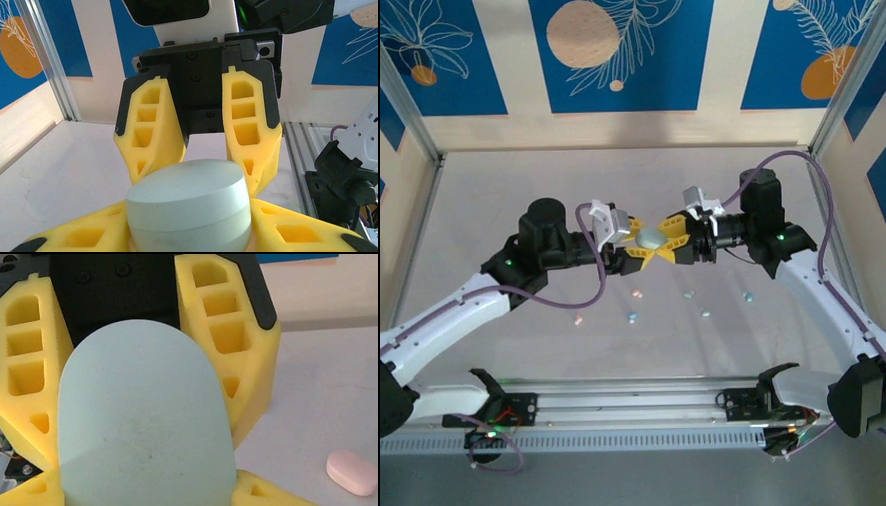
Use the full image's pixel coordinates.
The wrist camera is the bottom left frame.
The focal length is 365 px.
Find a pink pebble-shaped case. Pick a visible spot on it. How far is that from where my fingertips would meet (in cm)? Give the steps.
Where the fingertips would meet: at (151, 493), depth ≈ 9.4 cm
Pink pebble-shaped case: at (354, 473), depth ≈ 42.5 cm
Forward = object depth - fingertip depth = 42.5 - 9.4 = 33.1 cm
Right of the fingertips ≈ 24.4 cm
Down from the fingertips ≈ 9.7 cm
Total distance = √(forward² + right² + down²) = √(33.1² + 24.4² + 9.7²) = 42.2 cm
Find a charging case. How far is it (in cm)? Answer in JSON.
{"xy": [144, 446], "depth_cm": 7.8}
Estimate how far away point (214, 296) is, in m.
0.110
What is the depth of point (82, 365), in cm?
8.7
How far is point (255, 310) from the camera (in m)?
0.104
